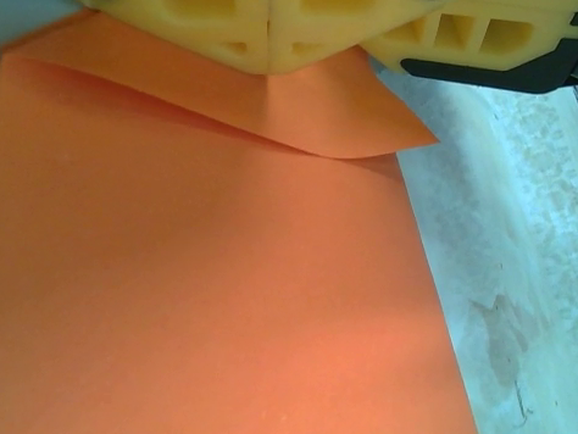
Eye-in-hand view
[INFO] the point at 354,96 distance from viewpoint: 5 inches
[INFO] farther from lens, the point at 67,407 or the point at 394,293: the point at 394,293
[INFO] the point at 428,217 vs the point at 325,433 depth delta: 2 inches
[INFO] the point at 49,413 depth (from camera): 2 inches
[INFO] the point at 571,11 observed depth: 4 inches
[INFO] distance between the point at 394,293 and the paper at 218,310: 2 inches
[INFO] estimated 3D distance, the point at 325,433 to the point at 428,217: 3 inches
